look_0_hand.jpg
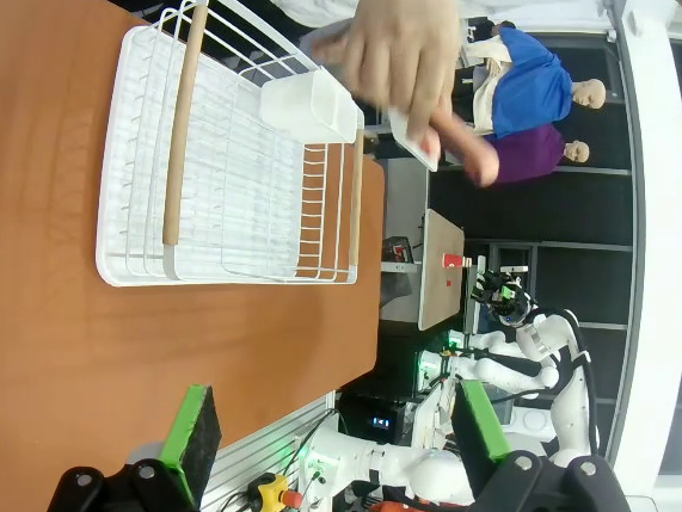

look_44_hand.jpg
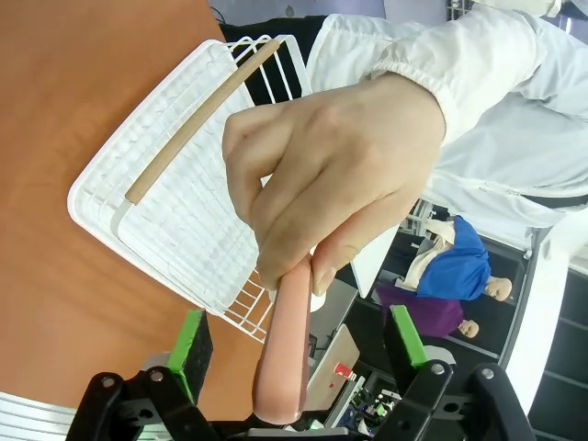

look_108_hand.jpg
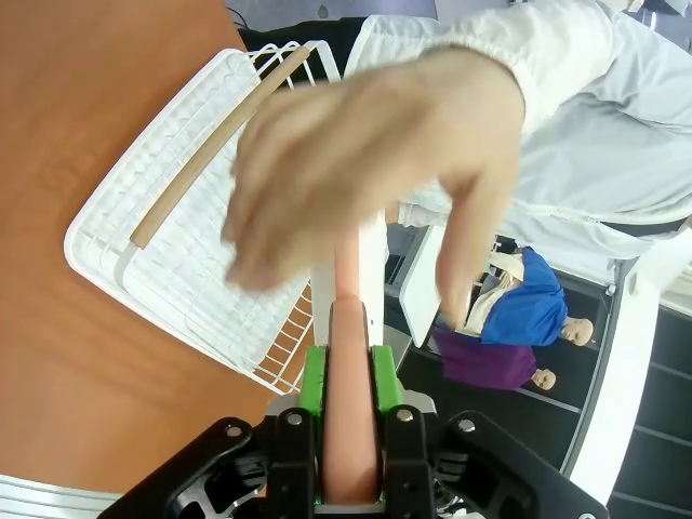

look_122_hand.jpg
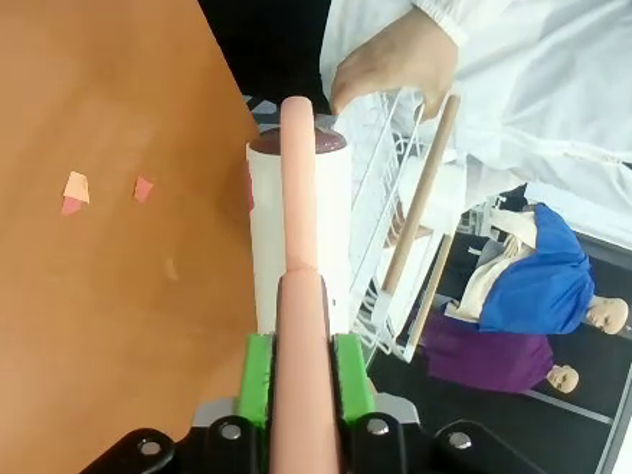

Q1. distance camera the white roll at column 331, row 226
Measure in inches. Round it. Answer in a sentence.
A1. Measured from the camera, the white roll at column 331, row 226 is 8 in away.

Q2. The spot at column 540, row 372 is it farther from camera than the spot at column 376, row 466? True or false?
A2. true

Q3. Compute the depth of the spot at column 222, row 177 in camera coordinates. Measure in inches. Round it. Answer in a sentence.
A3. The spot at column 222, row 177 is at a depth of 25 in.

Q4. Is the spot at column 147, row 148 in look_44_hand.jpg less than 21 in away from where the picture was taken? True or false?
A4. true

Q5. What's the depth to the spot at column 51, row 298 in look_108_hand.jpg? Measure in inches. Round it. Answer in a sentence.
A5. The estimated depth of the spot at column 51, row 298 in look_108_hand.jpg from the camera is 12 in.

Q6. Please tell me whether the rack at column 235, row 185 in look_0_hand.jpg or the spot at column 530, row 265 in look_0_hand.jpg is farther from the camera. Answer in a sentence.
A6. Given the rack at column 235, row 185 in look_0_hand.jpg and the spot at column 530, row 265 in look_0_hand.jpg, the farther one from the lens is the spot at column 530, row 265 in look_0_hand.jpg.

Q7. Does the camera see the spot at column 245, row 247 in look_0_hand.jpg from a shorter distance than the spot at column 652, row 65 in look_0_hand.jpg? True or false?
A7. true

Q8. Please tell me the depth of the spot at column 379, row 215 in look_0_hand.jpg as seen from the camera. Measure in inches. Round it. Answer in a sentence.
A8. The depth of the spot at column 379, row 215 in look_0_hand.jpg is 48 in.

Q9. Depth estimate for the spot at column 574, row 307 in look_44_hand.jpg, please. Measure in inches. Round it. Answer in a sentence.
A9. Measured from the camera, the spot at column 574, row 307 in look_44_hand.jpg is 144 in away.

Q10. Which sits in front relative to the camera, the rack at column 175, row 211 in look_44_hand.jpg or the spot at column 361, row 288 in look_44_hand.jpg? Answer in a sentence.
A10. Of the rack at column 175, row 211 in look_44_hand.jpg and the spot at column 361, row 288 in look_44_hand.jpg, the shallower in depth is the rack at column 175, row 211 in look_44_hand.jpg.

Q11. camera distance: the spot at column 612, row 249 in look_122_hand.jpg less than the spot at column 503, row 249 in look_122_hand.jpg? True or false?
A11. false

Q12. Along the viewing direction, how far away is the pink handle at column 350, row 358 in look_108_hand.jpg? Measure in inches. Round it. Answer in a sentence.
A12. From the look of it, the pink handle at column 350, row 358 in look_108_hand.jpg is 5 in from the camera.

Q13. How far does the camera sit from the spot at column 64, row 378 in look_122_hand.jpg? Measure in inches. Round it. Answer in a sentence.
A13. The scene depth at the spot at column 64, row 378 in look_122_hand.jpg is 19 in.

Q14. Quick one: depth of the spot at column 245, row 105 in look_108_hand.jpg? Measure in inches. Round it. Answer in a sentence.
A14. The photo places the spot at column 245, row 105 in look_108_hand.jpg at a depth of 12 in.

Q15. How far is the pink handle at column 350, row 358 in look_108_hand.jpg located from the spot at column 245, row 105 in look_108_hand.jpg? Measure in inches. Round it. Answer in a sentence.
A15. The spot at column 245, row 105 in look_108_hand.jpg lies at a distance from the pink handle at column 350, row 358 in look_108_hand.jpg of about 10 in.

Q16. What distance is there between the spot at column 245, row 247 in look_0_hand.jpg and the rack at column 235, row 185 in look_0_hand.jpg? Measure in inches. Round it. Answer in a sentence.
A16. The direct distance between the spot at column 245, row 247 in look_0_hand.jpg and the rack at column 235, row 185 in look_0_hand.jpg works out to 4 in.

